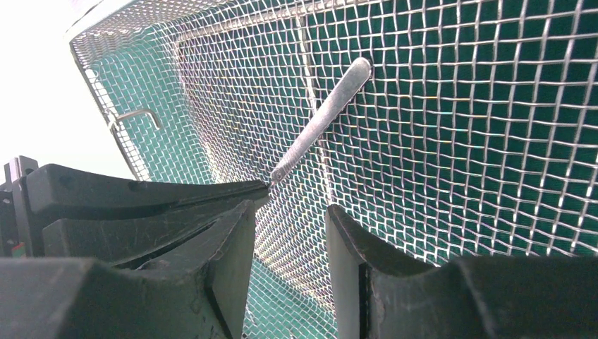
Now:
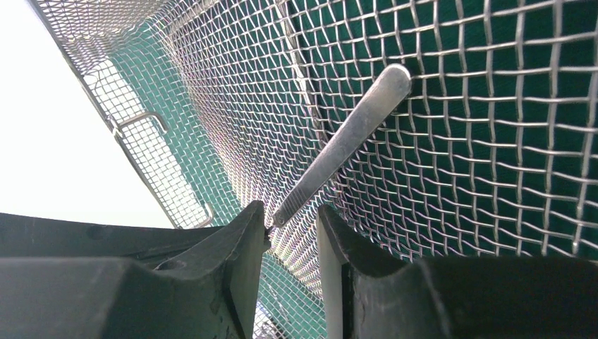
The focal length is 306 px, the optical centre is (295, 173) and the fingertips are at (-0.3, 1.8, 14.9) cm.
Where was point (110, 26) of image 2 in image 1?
[121, 27]
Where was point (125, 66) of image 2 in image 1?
[126, 64]
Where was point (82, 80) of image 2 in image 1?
[83, 73]
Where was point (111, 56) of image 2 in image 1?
[114, 53]
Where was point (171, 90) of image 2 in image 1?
[167, 90]
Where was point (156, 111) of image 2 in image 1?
[150, 108]
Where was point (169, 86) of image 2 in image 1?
[165, 86]
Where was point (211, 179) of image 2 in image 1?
[195, 176]
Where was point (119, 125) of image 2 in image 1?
[116, 118]
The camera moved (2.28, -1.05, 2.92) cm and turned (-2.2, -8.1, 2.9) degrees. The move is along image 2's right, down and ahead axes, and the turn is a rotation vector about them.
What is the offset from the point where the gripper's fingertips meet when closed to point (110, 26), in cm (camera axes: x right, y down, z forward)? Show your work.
Same point in image 1: (121, 27)
Lens distortion: small
With the camera's turn undone = (121, 27) rotated by (2.2, 8.1, -2.9) degrees = (165, 30)
Shift in x = 165 − 110 = 55 px
Pixels from centre = 165 − 295 = -130 px
Depth = (focal length × move right − pixels from centre × move ahead) / shift = (306 × 2.28 − (-130) × 2.92) / 55 = (697.68 − (-379.6)) / 55 = 1077.28 / 55 = 19.6 cm
Right of the camera ≈ -12.0 cm
Down from the camera ≈ -9.5 cm
From the fingertips = (right, down, depth) − fingertips = (-12.0, -9.5, 19.6) − (-0.3, 1.8, 14.9) = (-11.7, -11.3, 4.7) cm
Would the fingertips close on that exact spot? no
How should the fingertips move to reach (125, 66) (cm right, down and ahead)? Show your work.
Same point in image 1: (126, 64)
Lens distortion: small
With the camera's turn undone = (126, 64) rotated by (2.2, 8.1, -2.9) degrees = (172, 65)
Shift in x = 172 − 125 = 47 px
Pixels from centre = 172 − 295 = -123 px
Depth = (focal length × move right − pixels from centre × move ahead) / shift = (306 × 2.28 − (-123) × 2.92) / 47 = (697.68 − (-359.16)) / 47 = 1056.84 / 47 = 22.5 cm
Right of the camera ≈ -12.6 cm
Down from the camera ≈ -8.0 cm
From the fingertips = (right, down, depth) − fingertips = (-12.6, -8.0, 22.5) − (-0.3, 1.8, 14.9) = (-12.3, -9.8, 7.6) cm
Would the fingertips close on that exact spot? no
